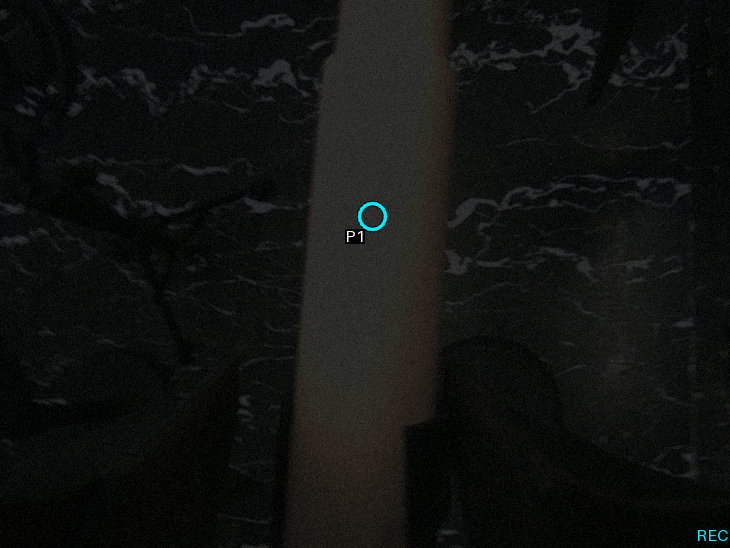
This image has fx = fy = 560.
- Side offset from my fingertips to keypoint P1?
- right 0.7 centimeters
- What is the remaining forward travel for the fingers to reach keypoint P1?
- 0.7 centimeters
